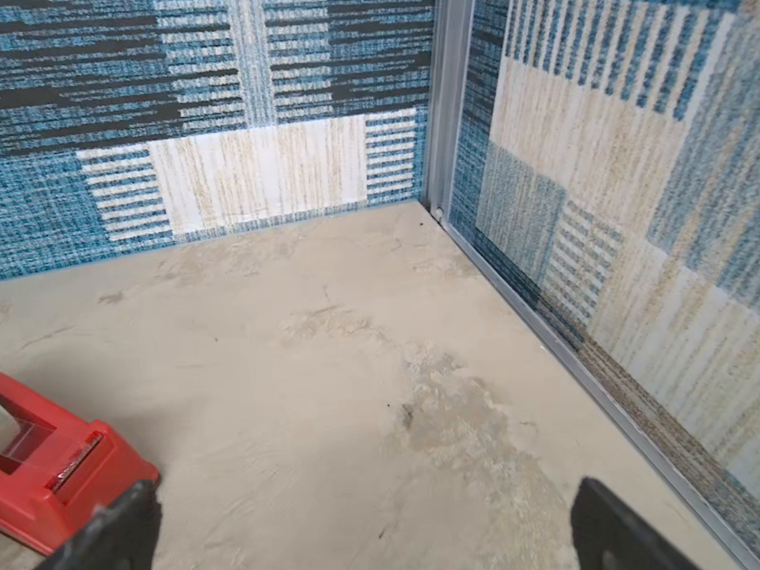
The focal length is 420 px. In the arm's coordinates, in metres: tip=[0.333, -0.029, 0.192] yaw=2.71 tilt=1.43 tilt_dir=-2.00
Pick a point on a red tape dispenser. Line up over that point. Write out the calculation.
Red tape dispenser: pixel (0, 451)
Spot straight below the gripper: below the picture
Offset right in the picture ≈ -0.215 m
Offset up in the picture ≈ 0.092 m
Picture right, in the arm's axes = (cos(yaw), sin(yaw)) = (cos(2.71), sin(2.71)) = (-0.908, 0.418)
Picture up, in the arm's axes = (-sin(yaw), cos(yaw)) = (-0.418, -0.908)
Move = offset right · picture right + offset up · picture up = -0.215 · (-0.908, 0.418) + 0.092 · (-0.418, -0.908) = (0.157, -0.173) m
Target = tip + move = (0.333, -0.029) + (0.157, -0.173) = (0.490, -0.202) m
Length of the move = √(0.157² + (-0.173)²) = 0.234 m
Lined up already (within 0.02 m)? 0.234 ≥ 0.02, so no
